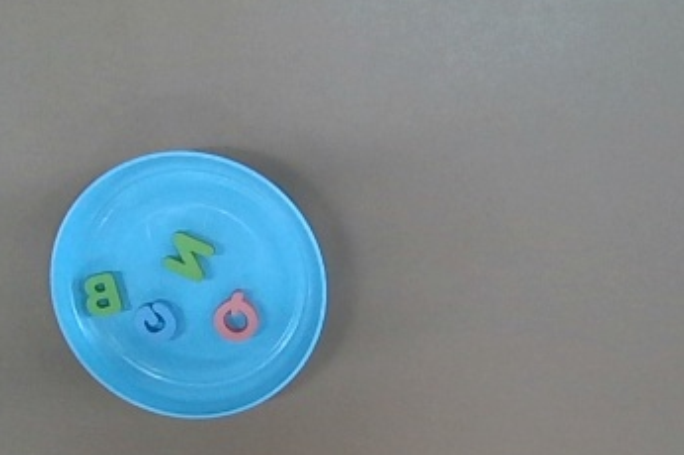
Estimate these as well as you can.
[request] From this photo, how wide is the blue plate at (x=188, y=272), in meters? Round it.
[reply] 0.20 m
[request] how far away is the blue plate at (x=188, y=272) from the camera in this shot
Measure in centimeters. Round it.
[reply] 56 cm
